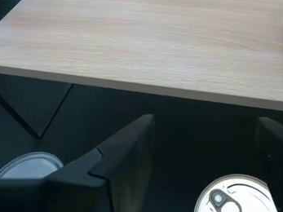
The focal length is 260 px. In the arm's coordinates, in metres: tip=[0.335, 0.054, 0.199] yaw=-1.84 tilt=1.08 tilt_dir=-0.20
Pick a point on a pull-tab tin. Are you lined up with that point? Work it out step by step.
Pull-tab tin: pixel (234, 206)
Spot straight below the gripper: (213, 179)
Gap right in the picture ≈ 0.017 m
Gap up in the picture ≈ 0.014 m (as if seen from straight overhead; perspective puts the point's pixel below the landing spot)
Picture right, in the arm's axes = (cos(yaw), sin(yaw)) = (cos(-1.84), sin(-1.84)) = (-0.266, -0.964)
Picture up, in the arm's axes = (-sin(yaw), cos(yaw)) = (0.964, -0.266)
Move = gap right · picture right + gap up · picture up = 0.017 · (-0.266, -0.964) + 0.014 · (0.964, -0.266) = (0.009, -0.020) m
Target = tip + move = (0.335, 0.054) + (0.009, -0.020) = (0.344, 0.034) m
Length of the move = √(0.009² + (-0.020)²) = 0.022 m
Lined up (within 0.02 m)? 0.022 ≥ 0.02, so no
